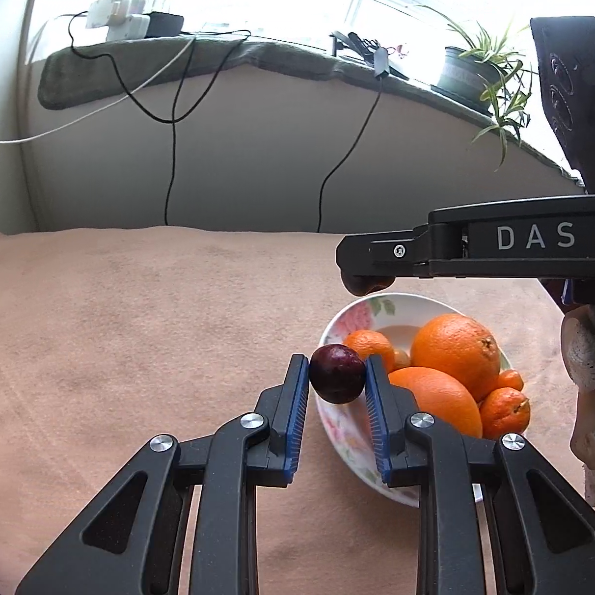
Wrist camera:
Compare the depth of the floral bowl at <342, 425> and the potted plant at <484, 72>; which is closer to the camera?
floral bowl
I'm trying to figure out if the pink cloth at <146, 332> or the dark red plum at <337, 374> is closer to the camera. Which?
dark red plum
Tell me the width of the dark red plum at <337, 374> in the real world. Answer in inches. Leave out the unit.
0.9
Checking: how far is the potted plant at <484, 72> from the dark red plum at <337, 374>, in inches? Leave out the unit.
21.9
